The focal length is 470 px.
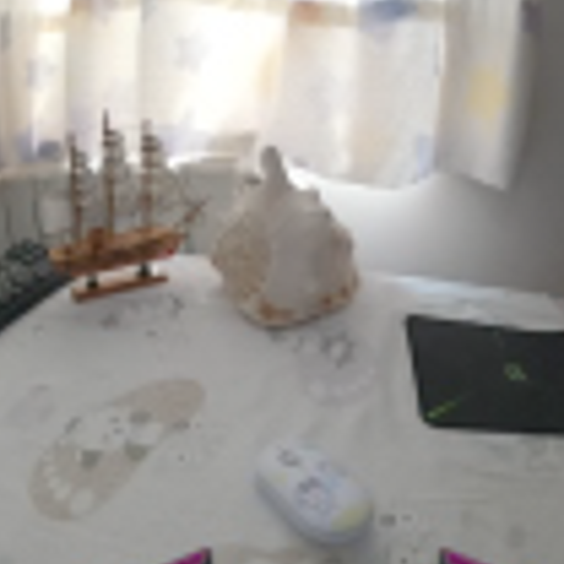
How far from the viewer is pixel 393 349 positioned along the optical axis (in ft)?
1.70

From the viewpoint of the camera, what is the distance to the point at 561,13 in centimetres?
65.9

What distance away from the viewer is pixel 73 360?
0.47 m

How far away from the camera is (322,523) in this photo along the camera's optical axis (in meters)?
0.29

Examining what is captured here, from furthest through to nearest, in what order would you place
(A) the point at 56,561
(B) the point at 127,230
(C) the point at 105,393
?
(B) the point at 127,230, (C) the point at 105,393, (A) the point at 56,561

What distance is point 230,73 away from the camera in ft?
2.69

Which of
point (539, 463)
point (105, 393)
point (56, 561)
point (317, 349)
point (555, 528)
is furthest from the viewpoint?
point (317, 349)

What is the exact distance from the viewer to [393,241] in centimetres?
92.4

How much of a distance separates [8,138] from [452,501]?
97.0 cm

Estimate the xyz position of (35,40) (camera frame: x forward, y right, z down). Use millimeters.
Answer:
(782, -518, -532)

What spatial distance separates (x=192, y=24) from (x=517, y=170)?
0.65 m

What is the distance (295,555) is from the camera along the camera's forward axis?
28.4 centimetres

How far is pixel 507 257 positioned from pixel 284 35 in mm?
600

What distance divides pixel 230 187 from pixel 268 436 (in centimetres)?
55.5

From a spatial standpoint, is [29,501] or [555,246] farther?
[555,246]

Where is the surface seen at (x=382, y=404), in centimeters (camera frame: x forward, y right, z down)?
(43.3, 9.5, 11.4)

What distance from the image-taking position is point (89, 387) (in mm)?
433

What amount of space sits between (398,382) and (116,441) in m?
0.28

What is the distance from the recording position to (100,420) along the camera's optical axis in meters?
0.40

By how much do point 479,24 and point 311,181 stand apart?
1.432 feet

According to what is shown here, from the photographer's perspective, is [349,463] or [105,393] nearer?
[349,463]

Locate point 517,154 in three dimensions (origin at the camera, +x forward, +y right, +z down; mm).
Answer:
(731, 395, -239)

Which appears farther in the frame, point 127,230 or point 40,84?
point 40,84
